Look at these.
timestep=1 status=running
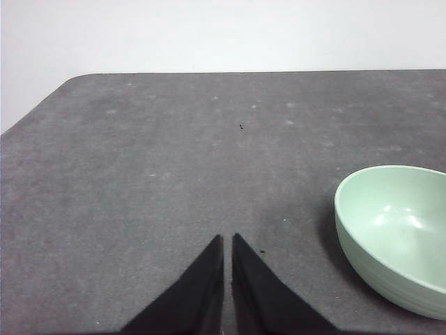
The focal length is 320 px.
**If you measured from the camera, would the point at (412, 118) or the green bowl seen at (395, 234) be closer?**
The green bowl seen at (395, 234).

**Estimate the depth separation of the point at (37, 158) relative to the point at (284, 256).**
5.2 inches.

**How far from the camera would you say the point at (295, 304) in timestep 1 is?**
3.0 inches.

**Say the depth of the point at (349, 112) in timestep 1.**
20.9 inches.

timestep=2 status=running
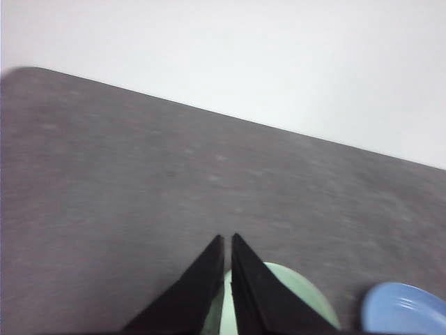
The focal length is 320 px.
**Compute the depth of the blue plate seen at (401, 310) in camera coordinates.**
18.0 inches.

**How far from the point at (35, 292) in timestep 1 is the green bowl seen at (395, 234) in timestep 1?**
11.8 inches.

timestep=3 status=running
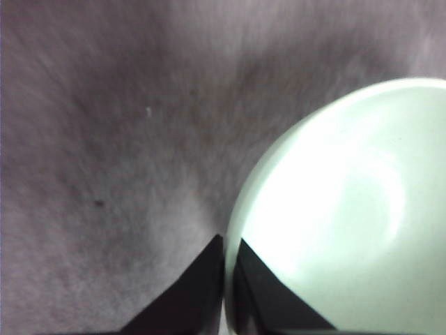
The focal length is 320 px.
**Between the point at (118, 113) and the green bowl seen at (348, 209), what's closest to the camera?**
The point at (118, 113).

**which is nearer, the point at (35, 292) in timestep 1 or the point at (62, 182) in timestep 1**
The point at (35, 292) in timestep 1.

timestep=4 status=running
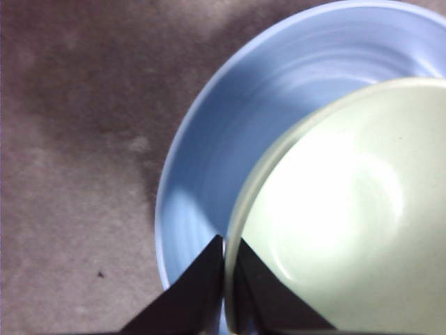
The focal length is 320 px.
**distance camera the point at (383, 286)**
6.8 inches.

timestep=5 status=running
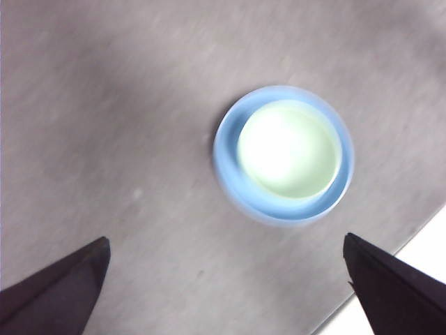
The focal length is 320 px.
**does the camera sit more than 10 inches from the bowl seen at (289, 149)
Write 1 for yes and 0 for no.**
1

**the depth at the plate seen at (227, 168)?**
17.6 inches.

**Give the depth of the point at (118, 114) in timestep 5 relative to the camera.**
17.9 inches.

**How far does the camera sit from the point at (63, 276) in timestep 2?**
13.4 inches.

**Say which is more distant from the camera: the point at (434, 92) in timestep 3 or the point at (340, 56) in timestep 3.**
The point at (340, 56) in timestep 3.

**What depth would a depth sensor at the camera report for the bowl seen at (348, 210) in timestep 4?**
7.0 inches.

